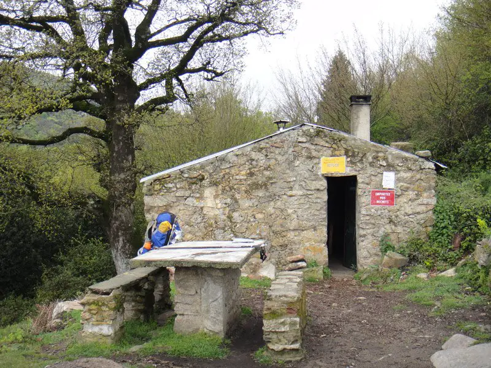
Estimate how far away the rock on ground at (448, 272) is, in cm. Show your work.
Endpoints: (437, 275), (455, 268)
Actual size ≈ 37.4 cm
Apparent size = √((455 − 437)² + (275 − 268)²) = 19 px
Focal length ≈ 450 px
Distance from the camera = focal length × actual size / apparent size = 450 × 37.4 / 19 = 885.8 cm
